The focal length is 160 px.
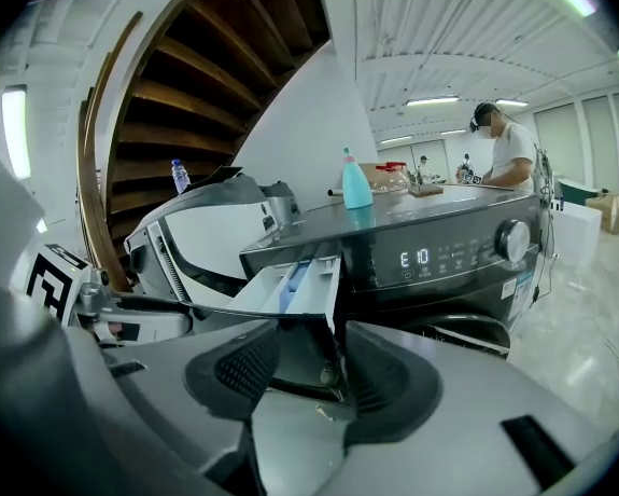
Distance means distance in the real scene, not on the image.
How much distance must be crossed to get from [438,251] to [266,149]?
1.79m

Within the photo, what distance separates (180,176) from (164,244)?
378mm

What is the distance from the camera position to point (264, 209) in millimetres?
714

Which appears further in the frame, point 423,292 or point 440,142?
point 440,142

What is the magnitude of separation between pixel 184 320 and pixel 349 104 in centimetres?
196.9

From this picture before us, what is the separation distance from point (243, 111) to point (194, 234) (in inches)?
60.10

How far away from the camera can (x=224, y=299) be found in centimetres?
51.9

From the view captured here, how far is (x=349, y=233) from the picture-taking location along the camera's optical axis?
22.2cm

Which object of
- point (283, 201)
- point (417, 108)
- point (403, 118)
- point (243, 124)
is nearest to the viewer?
point (283, 201)

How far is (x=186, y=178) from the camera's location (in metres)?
0.65

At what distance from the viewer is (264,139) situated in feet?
4.80

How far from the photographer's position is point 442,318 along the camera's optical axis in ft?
0.61

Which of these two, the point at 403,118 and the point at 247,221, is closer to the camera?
the point at 247,221

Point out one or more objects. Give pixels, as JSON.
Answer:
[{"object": "person", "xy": [506, 146]}]

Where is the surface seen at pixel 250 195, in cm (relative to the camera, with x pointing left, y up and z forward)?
(24.4, 21.2, 62.4)

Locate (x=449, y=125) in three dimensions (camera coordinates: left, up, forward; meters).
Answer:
(-4.252, 3.685, 3.178)

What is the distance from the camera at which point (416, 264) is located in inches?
8.06

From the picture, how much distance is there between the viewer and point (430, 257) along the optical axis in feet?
0.64
